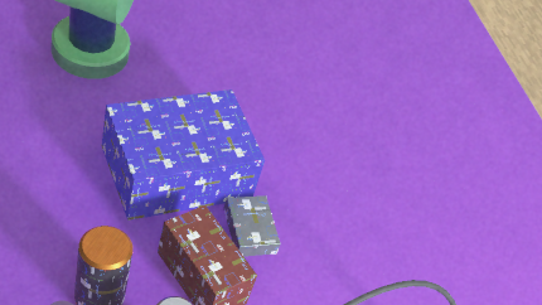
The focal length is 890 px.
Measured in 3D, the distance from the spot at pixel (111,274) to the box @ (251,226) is 0.26 m.
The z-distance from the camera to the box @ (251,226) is 1.28 m.
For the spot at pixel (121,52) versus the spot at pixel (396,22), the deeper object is the spot at pixel (396,22).
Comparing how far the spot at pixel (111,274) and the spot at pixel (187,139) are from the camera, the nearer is the spot at pixel (111,274).
